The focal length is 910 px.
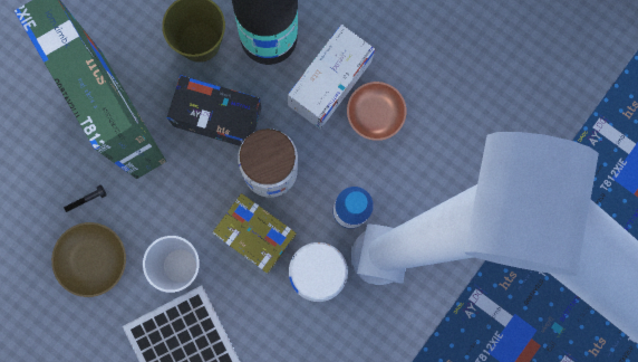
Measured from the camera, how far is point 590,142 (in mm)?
2325

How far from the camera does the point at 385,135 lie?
4.475 ft

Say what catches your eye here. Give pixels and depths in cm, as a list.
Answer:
- bottle (266, 7): 114.1 cm
- cup (194, 27): 138.8 cm
- bolt (86, 198): 134.2 cm
- box (330, 76): 130.8 cm

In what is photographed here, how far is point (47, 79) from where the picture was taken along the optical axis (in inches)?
54.19

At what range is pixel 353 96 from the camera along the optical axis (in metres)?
1.361

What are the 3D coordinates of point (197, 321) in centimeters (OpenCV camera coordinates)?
(-17.7, 20.5, 132.5)

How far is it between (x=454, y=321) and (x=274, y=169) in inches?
46.17

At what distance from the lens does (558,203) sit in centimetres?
49.5

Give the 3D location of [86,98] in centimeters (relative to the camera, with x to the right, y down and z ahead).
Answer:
(-27.7, -9.8, 107.6)

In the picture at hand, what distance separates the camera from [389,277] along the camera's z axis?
1223 millimetres

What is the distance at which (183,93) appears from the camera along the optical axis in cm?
130.4

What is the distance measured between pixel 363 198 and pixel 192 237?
283 mm

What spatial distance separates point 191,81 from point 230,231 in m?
0.224

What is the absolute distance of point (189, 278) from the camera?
4.403ft

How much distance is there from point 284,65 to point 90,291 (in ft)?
1.460
